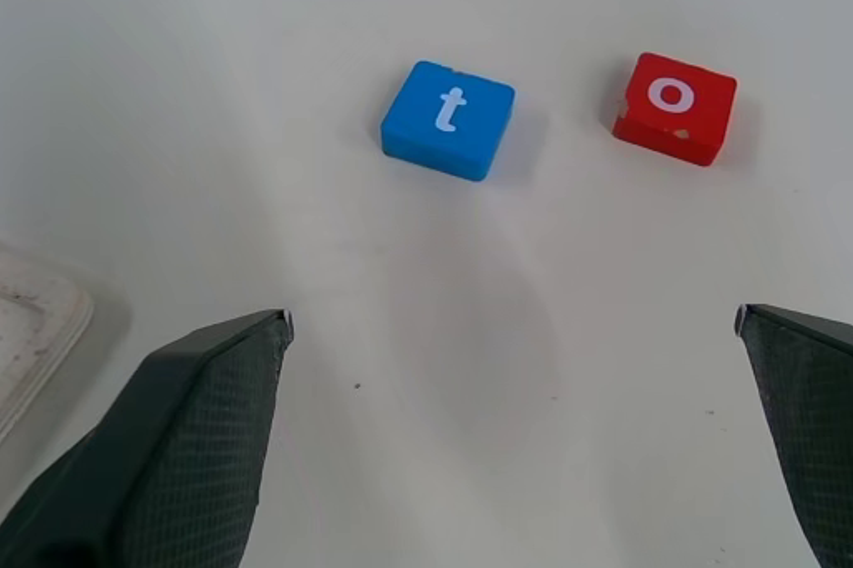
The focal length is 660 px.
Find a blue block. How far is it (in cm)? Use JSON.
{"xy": [445, 123], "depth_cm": 18.2}
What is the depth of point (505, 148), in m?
0.19
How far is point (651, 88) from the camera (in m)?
0.19
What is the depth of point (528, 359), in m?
0.16
